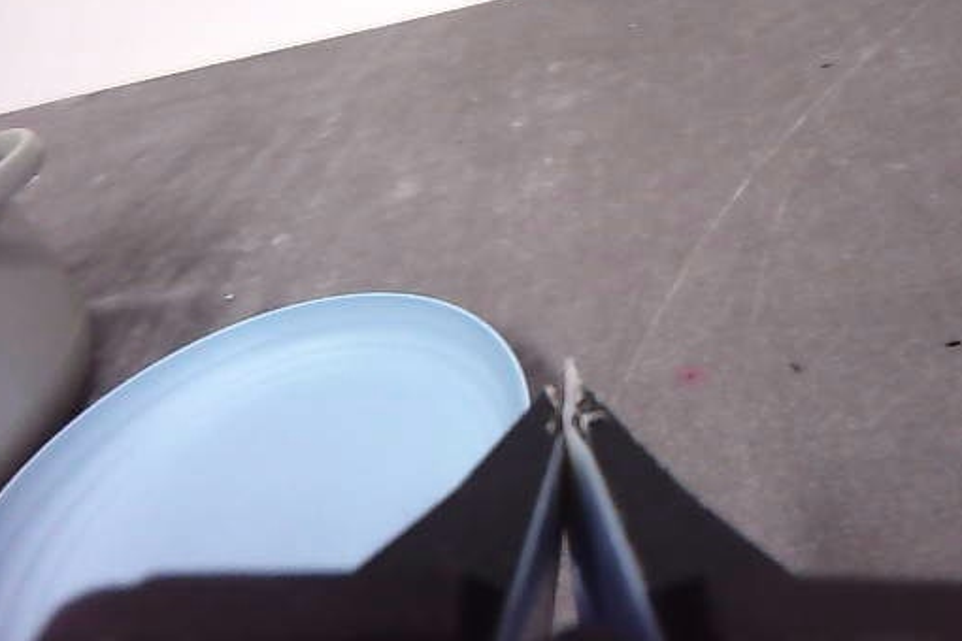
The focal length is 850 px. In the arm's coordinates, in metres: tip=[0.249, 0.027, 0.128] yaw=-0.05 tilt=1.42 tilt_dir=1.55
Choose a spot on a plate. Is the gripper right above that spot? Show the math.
Plate: at (285, 442)
Going straight down, the gripper lands: below the picture
Gap right in the picture ≈ -0.132 m
Gap up in the picture ≈ 0.141 m
Picture right, in the arm's axes = (cos(yaw), sin(yaw)) = (cos(-0.05), sin(-0.05)) = (0.999, -0.050)
Picture up, in the arm's axes = (-sin(yaw), cos(yaw)) = (0.050, 0.999)
Move = gap right × picture right + gap up × picture up = -0.132 × (0.999, -0.050) + 0.141 × (0.050, 0.999) = (-0.125, 0.147) m
New position = tip + move = (0.249, 0.027) + (-0.125, 0.147) = (0.124, 0.174) m
Distance to move = √((-0.125)² + 0.147²) = 0.193 m
Lined up (within 0.02 m)? 0.193 ≥ 0.02, so no
